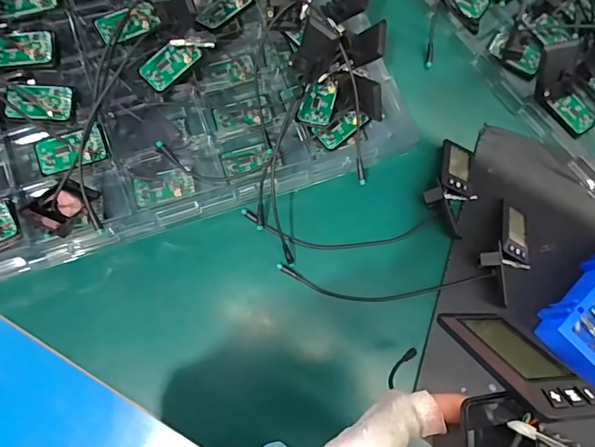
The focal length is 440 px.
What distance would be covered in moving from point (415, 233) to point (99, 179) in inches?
16.12

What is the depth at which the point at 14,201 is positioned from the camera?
50.7 cm

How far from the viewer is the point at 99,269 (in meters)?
0.554

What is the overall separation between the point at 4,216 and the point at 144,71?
0.233 metres

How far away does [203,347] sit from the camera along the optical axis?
548mm

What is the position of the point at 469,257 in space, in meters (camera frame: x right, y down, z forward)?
(0.221, 0.044, 0.568)

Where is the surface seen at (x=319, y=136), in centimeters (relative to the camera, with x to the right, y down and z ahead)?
(2.8, -11.3, 57.6)

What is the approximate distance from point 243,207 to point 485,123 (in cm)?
36.5

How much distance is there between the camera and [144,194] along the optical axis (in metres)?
0.568

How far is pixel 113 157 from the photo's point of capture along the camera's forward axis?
0.527 m

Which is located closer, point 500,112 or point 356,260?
point 356,260

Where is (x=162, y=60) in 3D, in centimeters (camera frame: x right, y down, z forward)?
(-16.7, -20.2, 54.7)

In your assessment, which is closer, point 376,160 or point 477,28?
point 376,160

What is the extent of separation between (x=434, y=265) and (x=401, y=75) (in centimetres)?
27.8

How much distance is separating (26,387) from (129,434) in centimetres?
32.6

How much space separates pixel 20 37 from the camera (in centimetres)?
53.3

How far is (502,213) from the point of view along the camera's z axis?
1.862 ft

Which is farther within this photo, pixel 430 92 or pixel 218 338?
pixel 430 92

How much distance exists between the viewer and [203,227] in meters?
0.563

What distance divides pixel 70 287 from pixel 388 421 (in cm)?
47.7

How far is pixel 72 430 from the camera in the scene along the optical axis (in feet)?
3.967
